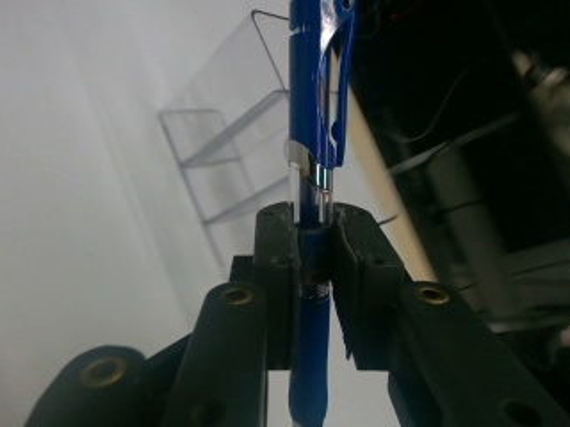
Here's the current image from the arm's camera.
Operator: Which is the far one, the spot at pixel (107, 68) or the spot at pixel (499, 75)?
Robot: spot at pixel (499, 75)
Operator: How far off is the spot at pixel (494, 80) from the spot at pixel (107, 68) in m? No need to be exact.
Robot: 1.7
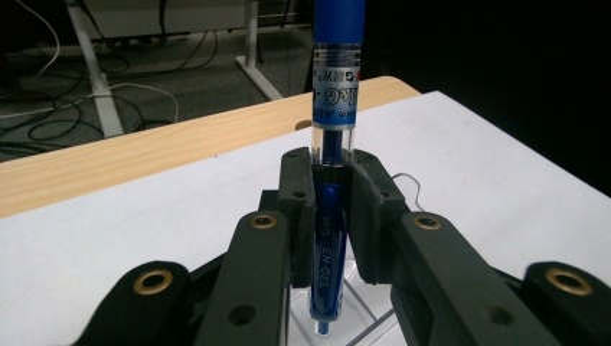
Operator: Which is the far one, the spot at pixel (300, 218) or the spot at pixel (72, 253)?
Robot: spot at pixel (72, 253)
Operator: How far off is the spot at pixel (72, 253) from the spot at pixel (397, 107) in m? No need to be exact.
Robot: 0.4
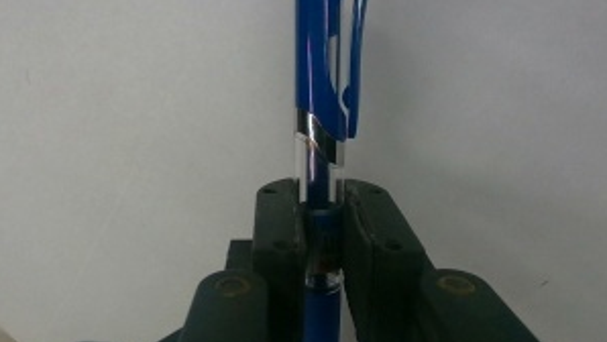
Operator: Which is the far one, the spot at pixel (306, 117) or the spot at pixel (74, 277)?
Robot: spot at pixel (74, 277)
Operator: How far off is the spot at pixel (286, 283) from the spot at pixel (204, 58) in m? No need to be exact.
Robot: 0.1
